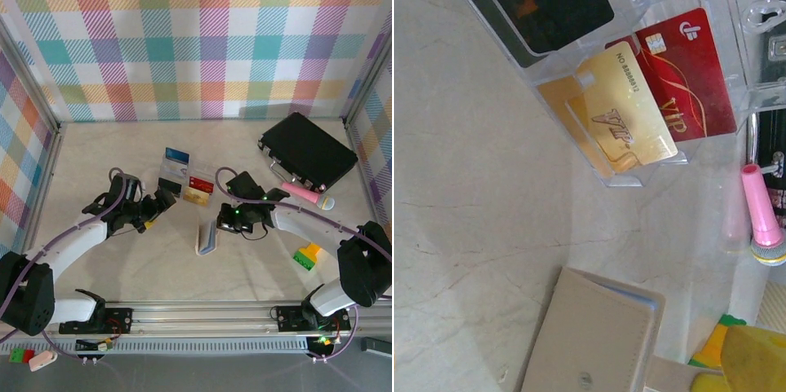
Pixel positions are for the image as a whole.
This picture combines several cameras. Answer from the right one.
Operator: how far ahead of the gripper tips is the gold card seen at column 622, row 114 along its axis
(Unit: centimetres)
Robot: 14.0
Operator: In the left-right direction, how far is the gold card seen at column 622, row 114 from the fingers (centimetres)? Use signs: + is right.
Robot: +4.0
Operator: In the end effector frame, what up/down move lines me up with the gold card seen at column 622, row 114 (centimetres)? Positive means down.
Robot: -3.6
